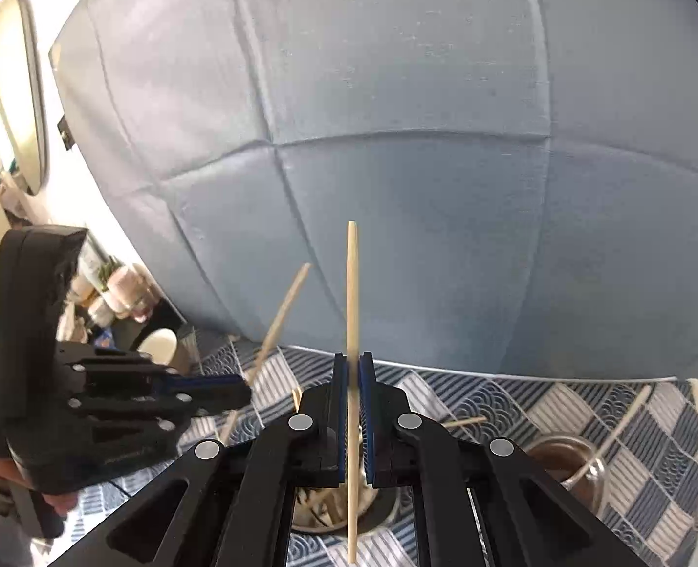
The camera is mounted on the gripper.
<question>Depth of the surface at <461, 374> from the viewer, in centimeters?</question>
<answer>About 37.5 cm</answer>
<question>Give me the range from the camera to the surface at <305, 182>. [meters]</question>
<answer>About 0.239 m</answer>
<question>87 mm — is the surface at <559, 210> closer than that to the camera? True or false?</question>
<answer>False</answer>
